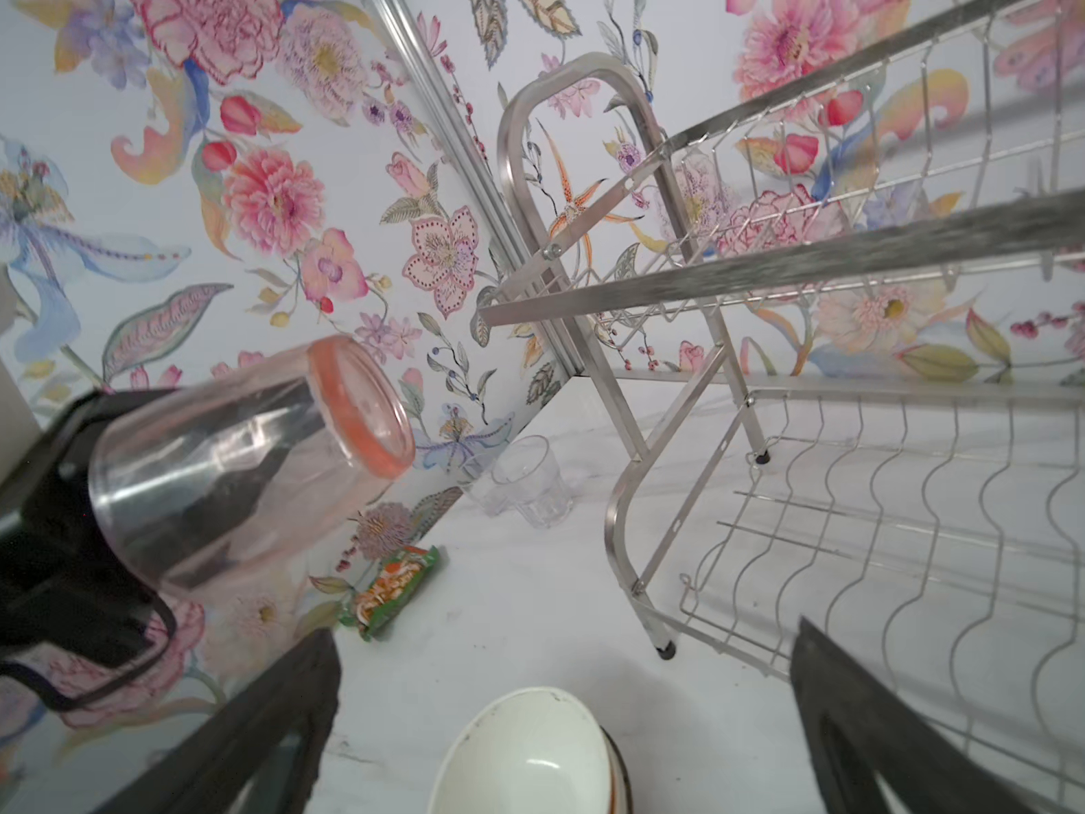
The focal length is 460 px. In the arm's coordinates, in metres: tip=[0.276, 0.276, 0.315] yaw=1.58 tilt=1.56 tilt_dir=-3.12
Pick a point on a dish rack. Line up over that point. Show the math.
Dish rack: pixel (996, 530)
Spot straight below the gripper: below the picture
Error right in the picture ≈ 0.233 m
Error up in the picture ≈ 0.208 m
Picture right, in the arm's axes = (cos(yaw), sin(yaw)) = (cos(1.58), sin(1.58)) = (-0.009, 1.000)
Picture up, in the arm's axes = (-sin(yaw), cos(yaw)) = (-1.000, -0.009)
Move = error right * picture right + error up * picture up = 0.233 * (-0.009, 1.000) + 0.208 * (-1.000, -0.009) = (-0.210, 0.231) m
New position = tip + move = (0.276, 0.276) + (-0.210, 0.231) = (0.066, 0.507) m
Distance to move = sqrt((-0.210)^2 + 0.231^2) = 0.312 m
Lined up already (within 0.02 m)? 0.312 >= 0.02, so no
